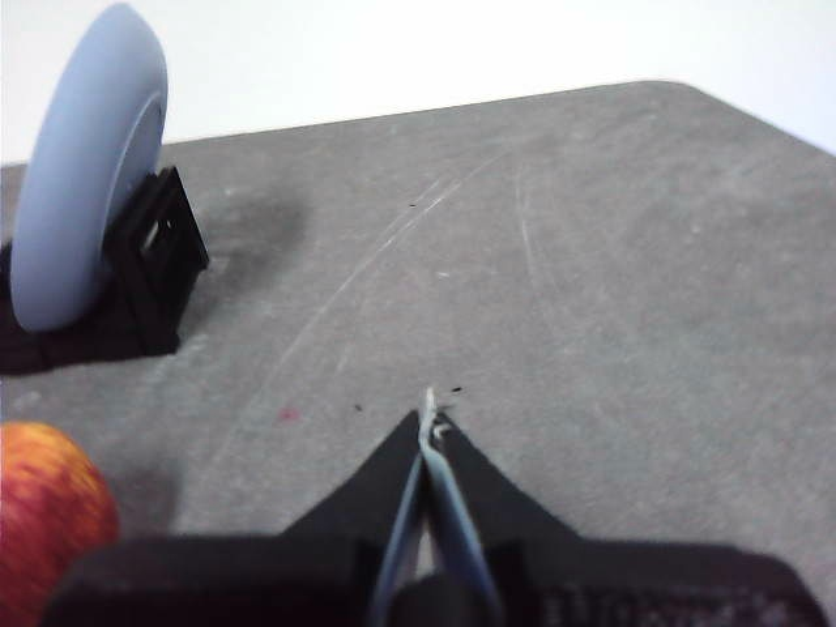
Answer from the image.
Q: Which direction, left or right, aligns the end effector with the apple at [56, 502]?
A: left
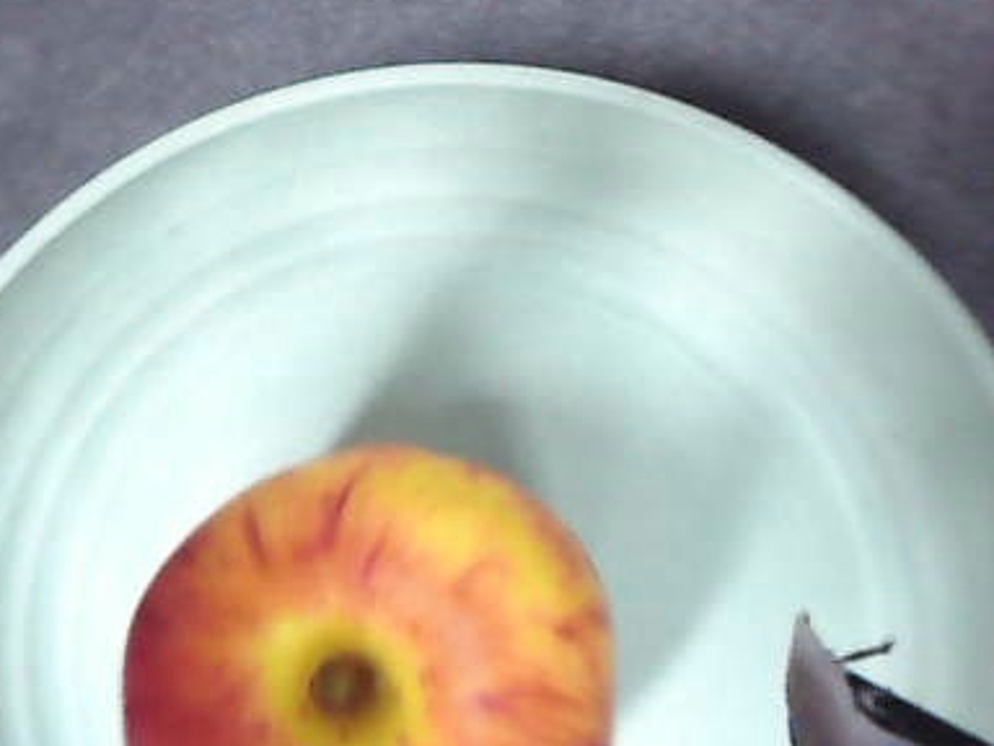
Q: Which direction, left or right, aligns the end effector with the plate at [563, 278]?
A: right
